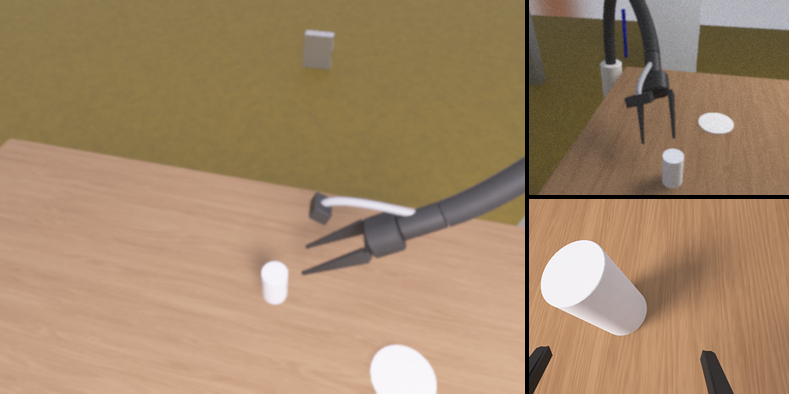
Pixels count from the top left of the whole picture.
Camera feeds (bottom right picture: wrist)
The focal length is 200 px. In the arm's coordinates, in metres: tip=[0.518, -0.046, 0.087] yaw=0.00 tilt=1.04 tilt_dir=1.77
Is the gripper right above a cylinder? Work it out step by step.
Cylinder: at (593, 288)
Where the gripper would land if it went straight down: (663, 364)
Offset right in the image ≈ -0.021 m
Offset up in the image ≈ 0.034 m
Image right, in the arm's axes = (cos(yaw), sin(yaw)) = (cos(0.00), sin(0.00)) = (1.000, 0.000)
Image up, in the arm's axes = (-sin(yaw), cos(yaw)) = (0.000, 1.000)
Move = offset right · image right + offset up · image up = -0.021 · (1.000, 0.000) + 0.034 · (0.000, 1.000) = (-0.021, 0.034) m
New position = tip + move = (0.518, -0.046) + (-0.021, 0.034) = (0.497, -0.012) m
Length of the move = √((-0.021)² + 0.034²) = 0.040 m
Lined up (within 0.02 m)? 0.040 ≥ 0.02, so no
